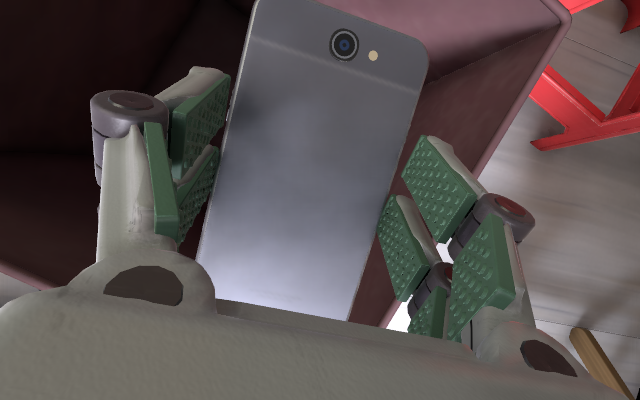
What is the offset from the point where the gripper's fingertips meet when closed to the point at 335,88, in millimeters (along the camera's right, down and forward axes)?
(9, -37, 8)

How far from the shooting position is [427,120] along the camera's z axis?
363mm

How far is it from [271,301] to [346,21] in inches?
4.98

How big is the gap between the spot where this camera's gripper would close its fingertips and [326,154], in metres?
0.018

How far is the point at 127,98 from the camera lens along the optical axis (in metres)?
0.075

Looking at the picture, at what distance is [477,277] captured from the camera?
0.243 ft

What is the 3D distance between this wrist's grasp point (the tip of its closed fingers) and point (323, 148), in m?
0.018

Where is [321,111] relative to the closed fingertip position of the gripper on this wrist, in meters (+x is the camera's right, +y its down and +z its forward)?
(0.003, -0.028, 0.009)

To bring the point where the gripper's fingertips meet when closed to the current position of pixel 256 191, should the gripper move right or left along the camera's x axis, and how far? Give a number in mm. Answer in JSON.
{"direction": "left", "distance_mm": 25}

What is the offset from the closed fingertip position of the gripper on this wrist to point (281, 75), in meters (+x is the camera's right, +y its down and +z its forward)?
(-0.013, -0.041, 0.004)

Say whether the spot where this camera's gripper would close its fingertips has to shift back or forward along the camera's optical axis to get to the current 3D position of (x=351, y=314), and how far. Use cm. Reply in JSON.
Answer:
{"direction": "forward", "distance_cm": 14.9}

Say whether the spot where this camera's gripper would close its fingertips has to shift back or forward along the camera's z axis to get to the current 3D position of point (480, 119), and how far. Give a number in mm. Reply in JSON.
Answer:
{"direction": "forward", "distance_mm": 138}

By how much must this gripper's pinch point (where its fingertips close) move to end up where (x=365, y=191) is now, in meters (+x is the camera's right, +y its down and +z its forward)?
(0.024, 0.006, 0.019)

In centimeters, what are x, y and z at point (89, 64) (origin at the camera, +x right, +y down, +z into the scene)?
(-26.6, -15.6, 37.4)

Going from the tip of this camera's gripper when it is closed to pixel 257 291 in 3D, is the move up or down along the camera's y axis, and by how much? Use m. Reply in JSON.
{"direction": "down", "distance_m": 0.052}

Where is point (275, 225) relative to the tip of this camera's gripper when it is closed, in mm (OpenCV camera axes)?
(-17, 21, 16)

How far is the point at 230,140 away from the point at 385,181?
0.231 feet

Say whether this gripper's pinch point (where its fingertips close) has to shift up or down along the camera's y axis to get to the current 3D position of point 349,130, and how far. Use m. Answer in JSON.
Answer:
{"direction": "up", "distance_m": 0.021}

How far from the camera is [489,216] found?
0.088 metres
